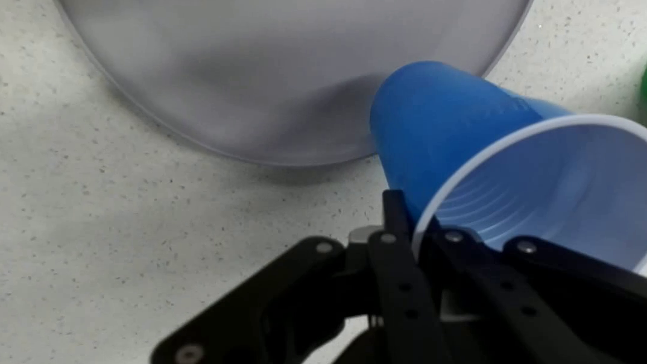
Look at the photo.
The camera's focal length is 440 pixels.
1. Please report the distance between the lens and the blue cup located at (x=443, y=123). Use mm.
The depth is 155 millimetres.
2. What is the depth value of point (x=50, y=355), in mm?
Estimated at 341 millimetres.
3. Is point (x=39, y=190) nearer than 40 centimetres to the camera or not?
Yes
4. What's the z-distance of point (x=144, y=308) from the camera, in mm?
It's about 336 millimetres away.
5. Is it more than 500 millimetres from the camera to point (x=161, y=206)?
No
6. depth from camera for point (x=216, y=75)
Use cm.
Estimated at 25.5 centimetres.
